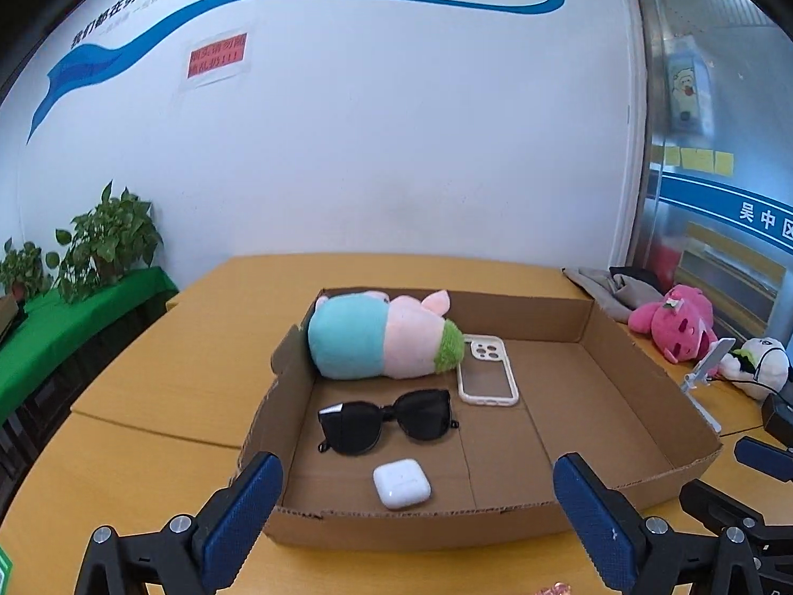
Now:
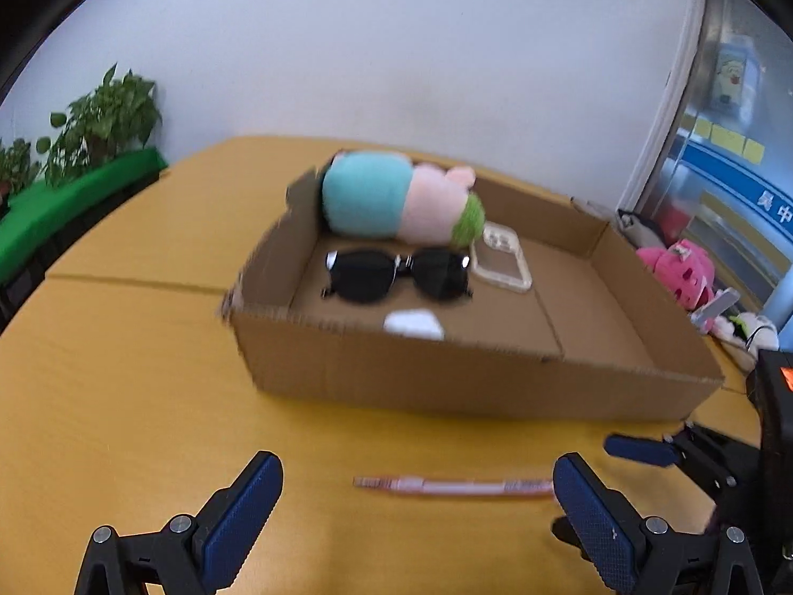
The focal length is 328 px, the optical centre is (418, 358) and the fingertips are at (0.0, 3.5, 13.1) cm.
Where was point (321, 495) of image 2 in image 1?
out of view
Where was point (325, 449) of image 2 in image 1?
[329, 589]
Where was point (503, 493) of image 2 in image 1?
out of view
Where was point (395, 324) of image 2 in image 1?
[382, 477]
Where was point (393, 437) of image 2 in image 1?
[386, 575]
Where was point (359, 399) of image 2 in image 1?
[355, 547]
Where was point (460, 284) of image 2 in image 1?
[444, 420]
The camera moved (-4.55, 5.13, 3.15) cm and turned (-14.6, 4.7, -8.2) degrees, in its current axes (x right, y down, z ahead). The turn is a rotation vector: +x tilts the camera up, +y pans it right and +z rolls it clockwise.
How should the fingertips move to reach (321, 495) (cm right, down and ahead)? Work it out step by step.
In image 1: out of view, so can't triangulate
Depth ≈ 17.1 cm
Right of the camera ≈ -5.5 cm
Down from the camera ≈ 7.9 cm
Offset = (right, down, depth) - fingertips = (-5.5, 7.9, 17.1) - (0.0, 3.5, 13.1) = (-5.5, 4.4, 4.0) cm
Between the fingers? no
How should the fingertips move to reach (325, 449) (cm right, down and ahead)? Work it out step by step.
In image 1: (329, 589)
Lens distortion: too large to triangulate
Depth ≈ 19.2 cm
Right of the camera ≈ -5.7 cm
Down from the camera ≈ 5.7 cm
Offset = (right, down, depth) - fingertips = (-5.7, 5.7, 19.2) - (0.0, 3.5, 13.1) = (-5.7, 2.2, 6.1) cm
Between the fingers? no
